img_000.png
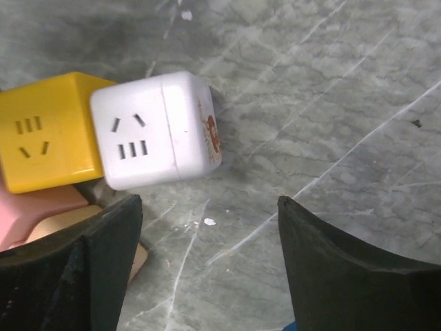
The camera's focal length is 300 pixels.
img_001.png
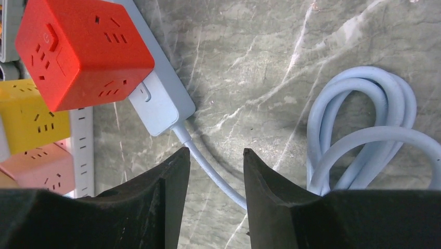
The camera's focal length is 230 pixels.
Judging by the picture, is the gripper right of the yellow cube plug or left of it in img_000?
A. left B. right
B
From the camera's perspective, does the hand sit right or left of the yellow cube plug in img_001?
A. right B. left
A
